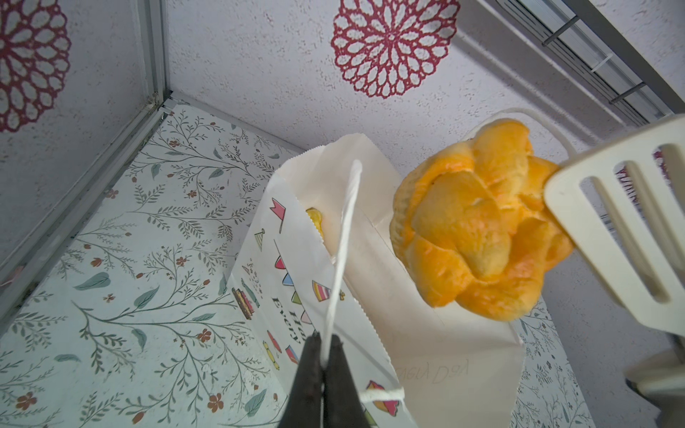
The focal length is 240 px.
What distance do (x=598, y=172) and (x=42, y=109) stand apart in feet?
1.697

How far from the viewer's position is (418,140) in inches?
22.60

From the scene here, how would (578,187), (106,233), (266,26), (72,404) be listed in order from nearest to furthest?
(578,187) → (72,404) → (106,233) → (266,26)

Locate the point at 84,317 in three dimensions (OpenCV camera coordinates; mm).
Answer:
(-284, 119, 285)

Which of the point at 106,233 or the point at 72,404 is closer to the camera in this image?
the point at 72,404

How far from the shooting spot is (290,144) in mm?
599

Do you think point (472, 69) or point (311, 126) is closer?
point (472, 69)

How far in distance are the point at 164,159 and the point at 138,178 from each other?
0.054 m

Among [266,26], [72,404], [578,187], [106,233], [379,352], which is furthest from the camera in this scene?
[266,26]

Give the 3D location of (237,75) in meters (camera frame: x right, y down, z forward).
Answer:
(-0.174, -0.263, 0.493)

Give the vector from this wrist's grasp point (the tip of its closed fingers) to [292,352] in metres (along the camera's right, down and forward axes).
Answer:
(-0.030, 0.086, 0.155)

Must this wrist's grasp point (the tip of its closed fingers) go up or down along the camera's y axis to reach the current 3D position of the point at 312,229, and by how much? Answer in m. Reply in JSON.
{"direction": "up", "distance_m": 0.041}

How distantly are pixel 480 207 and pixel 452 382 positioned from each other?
17.4cm

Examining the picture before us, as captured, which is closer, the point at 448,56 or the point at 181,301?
the point at 181,301

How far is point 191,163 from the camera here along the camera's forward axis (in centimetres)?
44.2

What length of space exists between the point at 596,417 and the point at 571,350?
0.143m

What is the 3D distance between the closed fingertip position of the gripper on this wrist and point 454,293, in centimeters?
7.1

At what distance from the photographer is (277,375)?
332 mm

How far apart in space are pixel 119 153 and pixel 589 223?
1.907ft

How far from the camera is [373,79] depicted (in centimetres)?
47.5

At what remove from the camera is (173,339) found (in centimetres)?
31.1

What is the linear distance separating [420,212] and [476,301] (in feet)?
0.156

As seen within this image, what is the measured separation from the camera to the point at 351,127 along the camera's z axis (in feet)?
1.848

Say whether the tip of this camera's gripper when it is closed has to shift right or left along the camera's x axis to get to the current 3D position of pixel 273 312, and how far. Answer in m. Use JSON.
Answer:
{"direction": "left", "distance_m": 0.051}

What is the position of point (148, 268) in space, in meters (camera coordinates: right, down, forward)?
(-0.244, 0.074, 0.336)

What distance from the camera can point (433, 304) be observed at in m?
0.123

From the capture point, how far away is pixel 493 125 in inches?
4.71
